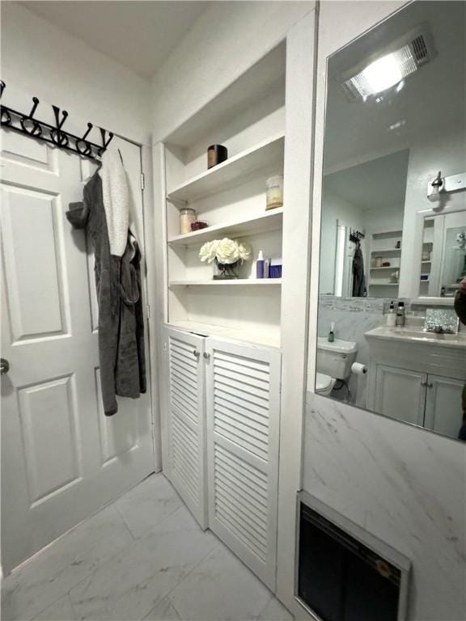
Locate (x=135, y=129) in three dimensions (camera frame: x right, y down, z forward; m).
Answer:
(-0.57, -1.05, 1.39)

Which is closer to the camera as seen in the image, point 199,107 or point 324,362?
point 324,362

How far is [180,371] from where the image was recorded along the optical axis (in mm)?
1346

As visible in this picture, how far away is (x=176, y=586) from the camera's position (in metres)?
1.05

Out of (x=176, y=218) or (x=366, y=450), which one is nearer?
(x=366, y=450)

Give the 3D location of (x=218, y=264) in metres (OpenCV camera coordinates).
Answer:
(-0.08, -0.23, 1.20)

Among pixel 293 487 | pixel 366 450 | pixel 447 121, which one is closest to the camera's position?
pixel 447 121

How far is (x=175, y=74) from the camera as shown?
123 cm

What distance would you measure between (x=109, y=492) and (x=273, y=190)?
1.88m

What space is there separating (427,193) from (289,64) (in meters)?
0.62

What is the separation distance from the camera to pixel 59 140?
44.4 inches

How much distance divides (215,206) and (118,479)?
175 centimetres

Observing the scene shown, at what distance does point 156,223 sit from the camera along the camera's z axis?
1480 mm

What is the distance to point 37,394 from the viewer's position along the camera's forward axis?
3.79ft

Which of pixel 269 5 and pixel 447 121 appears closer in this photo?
pixel 447 121

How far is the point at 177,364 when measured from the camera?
4.49 ft

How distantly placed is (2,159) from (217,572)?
206cm

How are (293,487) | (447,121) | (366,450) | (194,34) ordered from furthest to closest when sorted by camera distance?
(194,34) > (293,487) > (366,450) > (447,121)

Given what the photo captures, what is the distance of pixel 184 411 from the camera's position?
1.34 metres

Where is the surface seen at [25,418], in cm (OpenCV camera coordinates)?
(-98, 51, 113)

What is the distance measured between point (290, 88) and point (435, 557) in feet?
4.76

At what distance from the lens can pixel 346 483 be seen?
2.57 ft

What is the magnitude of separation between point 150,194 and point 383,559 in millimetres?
1918
